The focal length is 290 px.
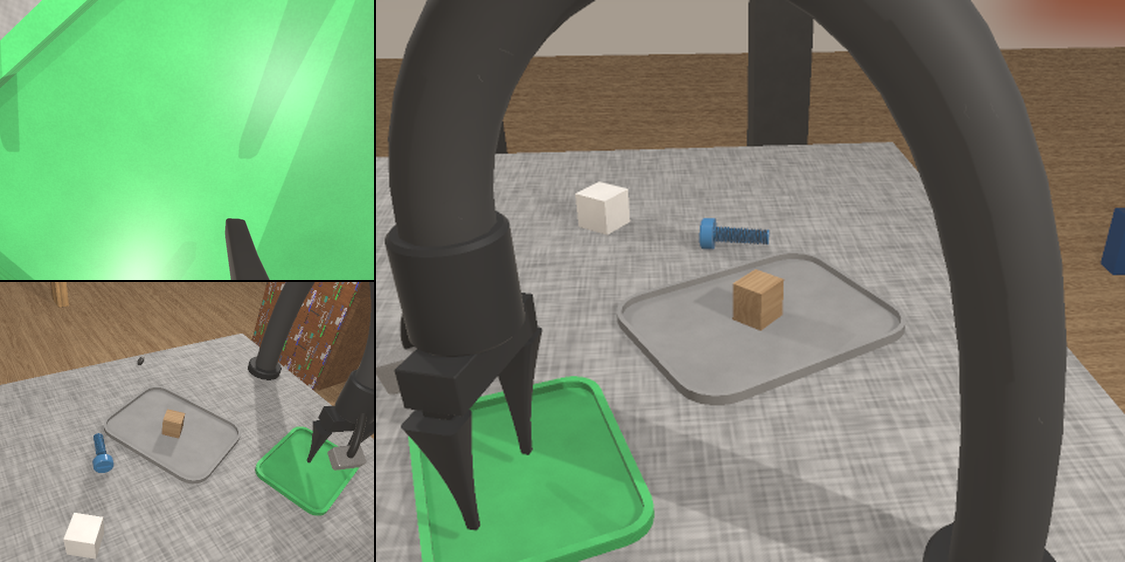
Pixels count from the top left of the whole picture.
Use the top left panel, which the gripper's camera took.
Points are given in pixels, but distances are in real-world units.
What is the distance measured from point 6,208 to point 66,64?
63 millimetres

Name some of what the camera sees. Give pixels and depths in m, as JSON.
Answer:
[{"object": "tray", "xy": [187, 138], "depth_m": 0.095}]

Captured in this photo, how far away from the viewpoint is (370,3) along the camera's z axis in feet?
0.256

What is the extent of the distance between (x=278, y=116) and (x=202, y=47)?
32 mm

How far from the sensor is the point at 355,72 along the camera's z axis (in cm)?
8.5

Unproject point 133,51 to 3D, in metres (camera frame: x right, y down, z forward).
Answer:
(-0.016, -0.026, 0.085)

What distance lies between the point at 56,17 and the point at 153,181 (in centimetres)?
5.9

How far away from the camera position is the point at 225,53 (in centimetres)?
8.5

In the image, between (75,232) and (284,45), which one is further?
(75,232)

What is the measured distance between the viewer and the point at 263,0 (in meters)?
0.079

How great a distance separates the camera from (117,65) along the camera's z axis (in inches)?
3.42

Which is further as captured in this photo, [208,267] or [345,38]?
[208,267]

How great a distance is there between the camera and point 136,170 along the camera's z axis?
0.101m

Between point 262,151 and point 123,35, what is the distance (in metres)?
0.057

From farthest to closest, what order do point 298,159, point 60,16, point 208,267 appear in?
point 208,267 → point 298,159 → point 60,16

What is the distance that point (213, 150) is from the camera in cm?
9.7

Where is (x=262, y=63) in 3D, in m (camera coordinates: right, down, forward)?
(0.022, -0.023, 0.085)

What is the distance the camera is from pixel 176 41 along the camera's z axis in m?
0.084
